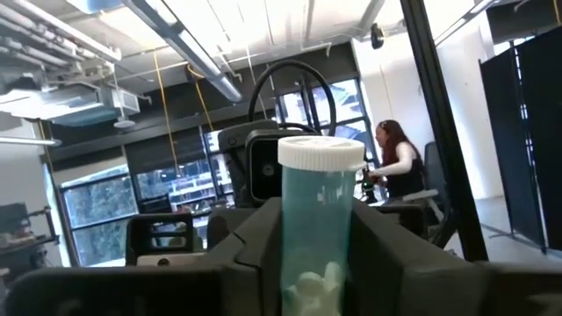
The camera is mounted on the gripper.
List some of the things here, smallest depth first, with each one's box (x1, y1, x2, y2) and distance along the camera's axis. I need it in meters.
1. linear ceiling light: [123, 0, 241, 102]; 1.850 m
2. window: [514, 36, 535, 168]; 2.356 m
3. black folding screen: [480, 50, 544, 247]; 2.551 m
4. linear ceiling light: [0, 136, 61, 147]; 3.996 m
5. window: [62, 169, 138, 266]; 4.545 m
6. window: [61, 164, 128, 188]; 4.637 m
7. window: [136, 159, 215, 213]; 4.663 m
8. window: [281, 79, 364, 126]; 4.682 m

